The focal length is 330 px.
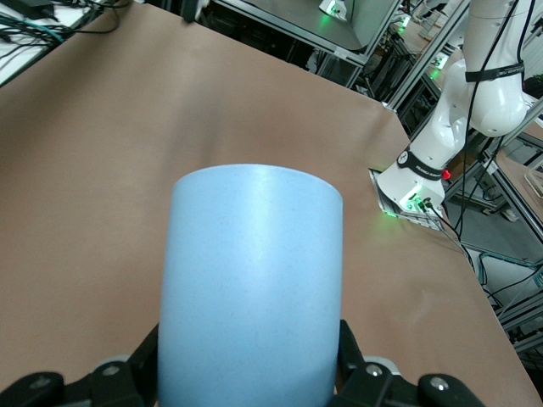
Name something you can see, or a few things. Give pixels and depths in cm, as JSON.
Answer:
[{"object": "cup", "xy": [251, 288], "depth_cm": 11.0}]

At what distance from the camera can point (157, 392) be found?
0.438ft

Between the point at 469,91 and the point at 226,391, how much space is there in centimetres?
85.0

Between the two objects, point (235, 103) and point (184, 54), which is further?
point (184, 54)

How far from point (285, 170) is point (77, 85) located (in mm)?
860

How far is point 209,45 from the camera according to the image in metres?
1.240

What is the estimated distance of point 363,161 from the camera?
1.087 m

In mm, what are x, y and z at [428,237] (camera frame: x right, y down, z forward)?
(438, 87, 931)

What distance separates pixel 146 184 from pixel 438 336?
27.03 inches

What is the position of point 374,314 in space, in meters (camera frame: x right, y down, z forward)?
(0.205, 0.219, 0.670)

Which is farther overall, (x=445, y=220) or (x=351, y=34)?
(x=351, y=34)

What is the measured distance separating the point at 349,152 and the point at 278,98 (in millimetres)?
315

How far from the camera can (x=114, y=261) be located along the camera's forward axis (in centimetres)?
53.1

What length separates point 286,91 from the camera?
1221mm

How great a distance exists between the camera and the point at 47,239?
51.2cm

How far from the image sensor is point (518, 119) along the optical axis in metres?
0.704

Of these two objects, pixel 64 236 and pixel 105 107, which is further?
pixel 105 107

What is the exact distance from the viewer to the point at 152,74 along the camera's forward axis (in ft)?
3.099
